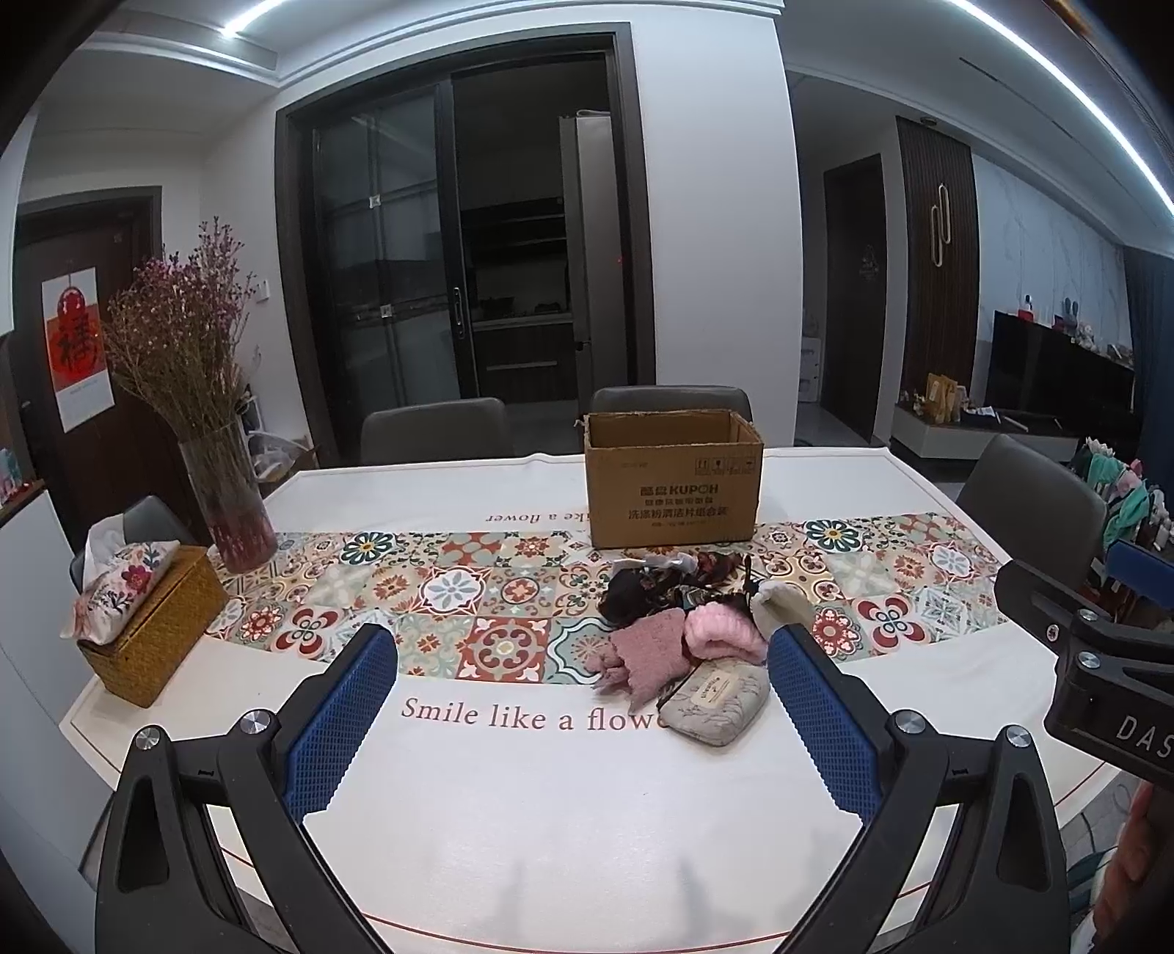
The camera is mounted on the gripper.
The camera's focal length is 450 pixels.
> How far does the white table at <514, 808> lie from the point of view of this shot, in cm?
29.8 cm.
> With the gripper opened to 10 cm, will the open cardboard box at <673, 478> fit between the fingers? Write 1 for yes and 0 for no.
0
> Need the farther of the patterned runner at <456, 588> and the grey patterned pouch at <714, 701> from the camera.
The patterned runner.
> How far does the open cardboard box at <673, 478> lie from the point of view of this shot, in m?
0.559 m.
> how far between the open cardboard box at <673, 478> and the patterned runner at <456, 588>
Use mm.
312 mm.
